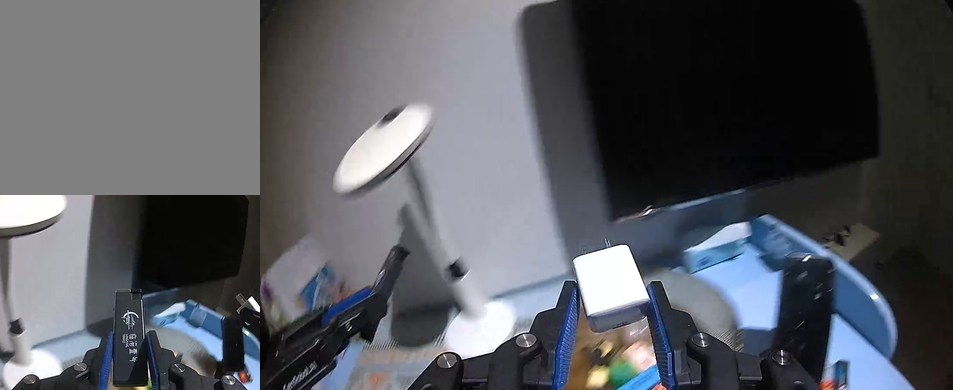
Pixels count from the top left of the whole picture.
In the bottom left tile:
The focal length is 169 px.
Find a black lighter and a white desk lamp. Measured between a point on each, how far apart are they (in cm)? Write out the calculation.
Black lighter: pixel (130, 328), depth ≈ 12.5 cm
White desk lamp: pixel (9, 210), depth ≈ 12.9 cm
Offset in the image plane ≈ 16.9 cm
Depth offset = 12.9 − 12.5 = 0.4 cm
Distance = √(offset in the image plane² + depth offset²) = √(16.9² + 0.4²) = 16.9 cm
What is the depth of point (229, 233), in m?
0.690
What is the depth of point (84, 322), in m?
0.502
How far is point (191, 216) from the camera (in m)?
0.468
